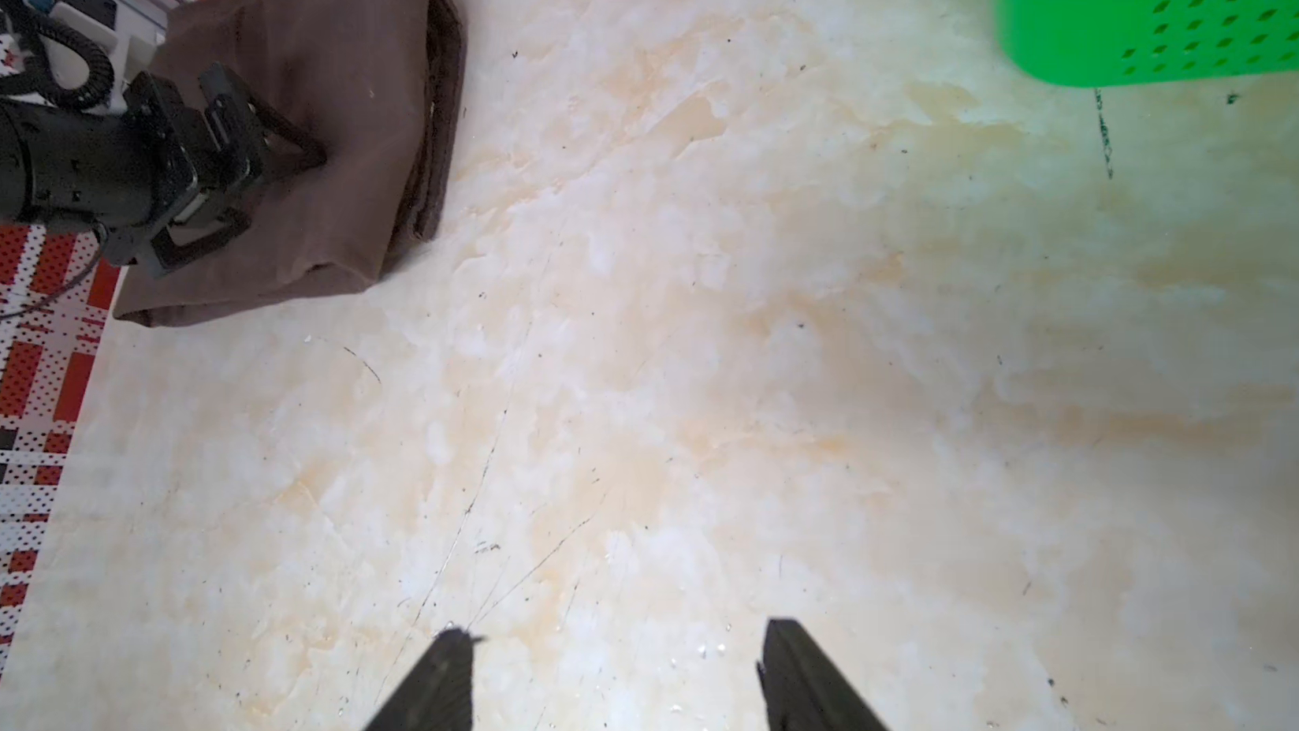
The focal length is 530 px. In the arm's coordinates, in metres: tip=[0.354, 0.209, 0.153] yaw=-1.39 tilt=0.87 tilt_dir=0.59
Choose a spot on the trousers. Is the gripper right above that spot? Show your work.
Trousers: pixel (342, 110)
Where the gripper would land: (759, 607)
Offset right in the picture ≈ -0.252 m
Offset up in the picture ≈ 0.291 m
Picture right, in the arm's axes = (cos(yaw), sin(yaw)) = (cos(-1.39), sin(-1.39)) = (0.180, -0.984)
Picture up, in the arm's axes = (-sin(yaw), cos(yaw)) = (0.984, 0.180)
Move = offset right * picture right + offset up * picture up = -0.252 * (0.180, -0.984) + 0.291 * (0.984, 0.180) = (0.241, 0.300) m
Goal = tip + move = (0.354, 0.209) + (0.241, 0.300) = (0.595, 0.509) m
Distance to move = sqrt(0.241^2 + 0.300^2) = 0.385 m
Lined up (within 0.02 m)? 0.385 >= 0.02, so no
